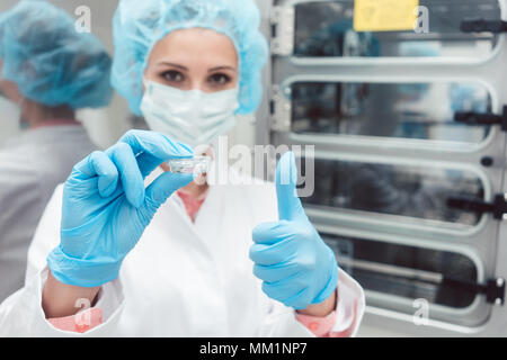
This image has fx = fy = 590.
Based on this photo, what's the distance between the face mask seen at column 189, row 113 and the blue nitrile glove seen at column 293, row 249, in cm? Approx. 24.7cm
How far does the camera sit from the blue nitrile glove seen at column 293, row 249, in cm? Approx. 67.6cm
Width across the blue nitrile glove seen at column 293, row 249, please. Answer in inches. Approx. 3.5in
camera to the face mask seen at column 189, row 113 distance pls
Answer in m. Approx. 0.797m
